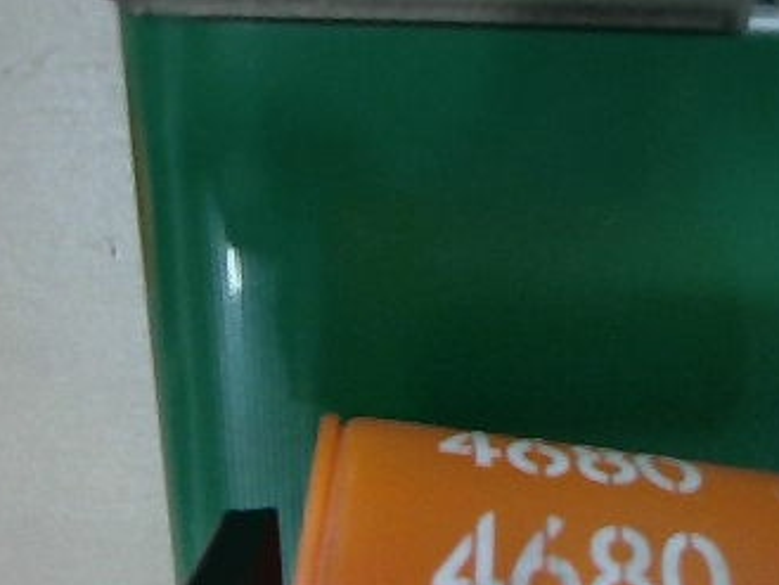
**What distance separates the orange cylinder at 616,583 from the camera in cm?**
I'd say 12.8 cm.

